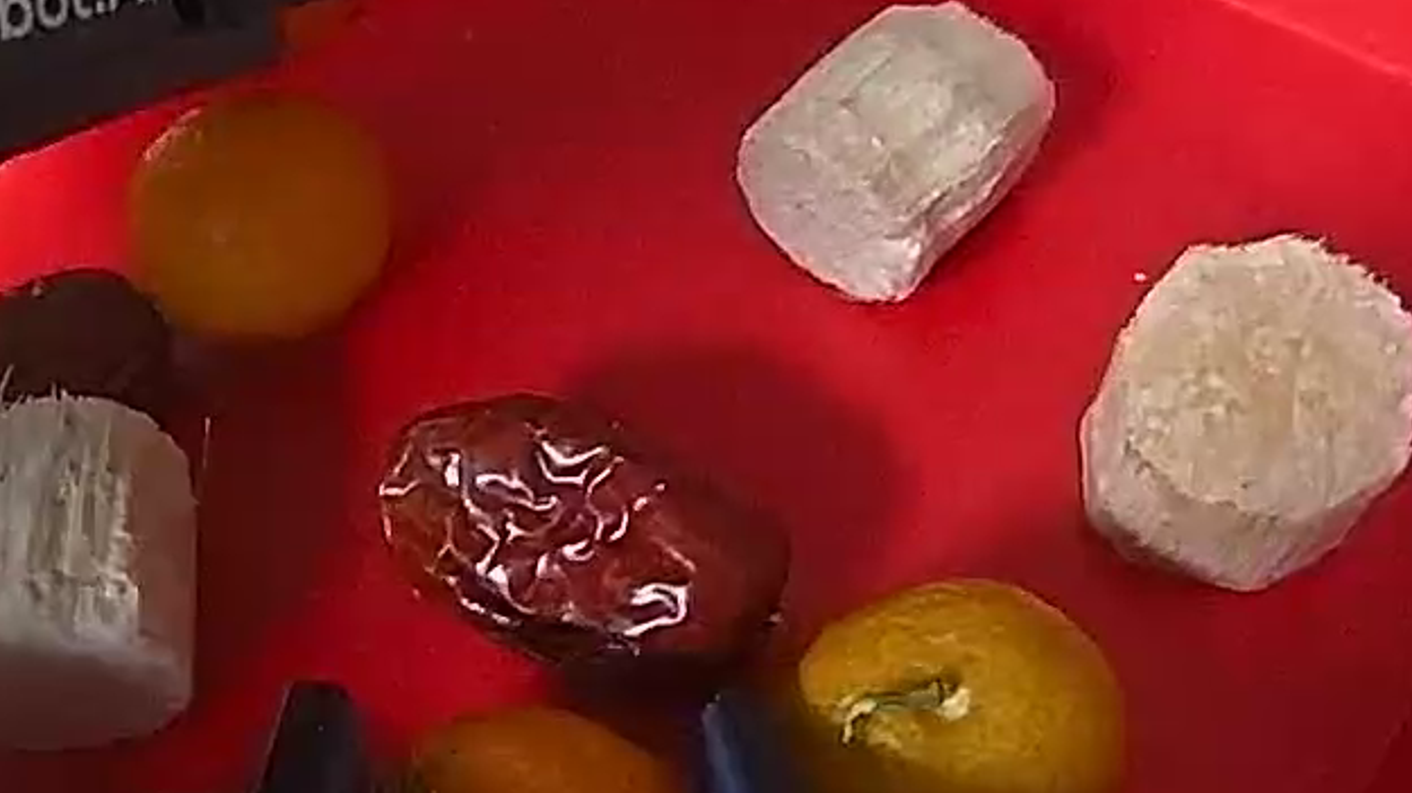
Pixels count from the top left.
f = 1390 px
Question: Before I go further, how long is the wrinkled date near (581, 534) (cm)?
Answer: 4.3

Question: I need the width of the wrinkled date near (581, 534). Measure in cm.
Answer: 2.5

